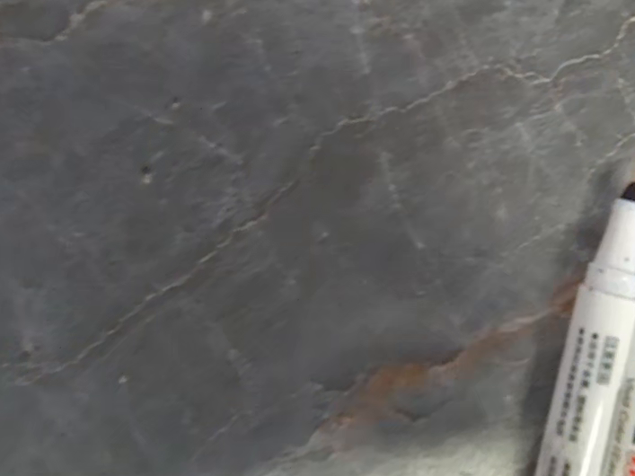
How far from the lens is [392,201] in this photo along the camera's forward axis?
5.25 inches

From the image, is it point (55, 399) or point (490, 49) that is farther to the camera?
point (55, 399)

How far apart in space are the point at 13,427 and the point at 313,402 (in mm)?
60

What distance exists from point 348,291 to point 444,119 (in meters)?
0.041

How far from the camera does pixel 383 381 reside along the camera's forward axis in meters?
0.138

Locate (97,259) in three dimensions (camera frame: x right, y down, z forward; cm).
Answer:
(-4.3, 0.3, 14.4)

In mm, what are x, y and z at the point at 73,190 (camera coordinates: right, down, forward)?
(-47, -10, 143)

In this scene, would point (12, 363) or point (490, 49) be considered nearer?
point (490, 49)

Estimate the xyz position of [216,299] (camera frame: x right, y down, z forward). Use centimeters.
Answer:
(-1.9, 1.2, 14.1)

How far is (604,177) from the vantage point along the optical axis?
12.6 centimetres

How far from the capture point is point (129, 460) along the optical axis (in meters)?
0.146

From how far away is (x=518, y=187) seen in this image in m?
0.129

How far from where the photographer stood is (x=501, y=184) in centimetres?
13.0

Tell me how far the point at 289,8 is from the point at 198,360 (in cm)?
7.3

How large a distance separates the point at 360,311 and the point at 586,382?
51 mm

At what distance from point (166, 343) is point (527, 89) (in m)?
0.093

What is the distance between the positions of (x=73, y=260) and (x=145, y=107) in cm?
3.3

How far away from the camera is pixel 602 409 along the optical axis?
12.0 cm

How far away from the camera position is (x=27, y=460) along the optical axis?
0.490ft

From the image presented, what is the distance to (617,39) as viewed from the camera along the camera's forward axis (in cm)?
12.3
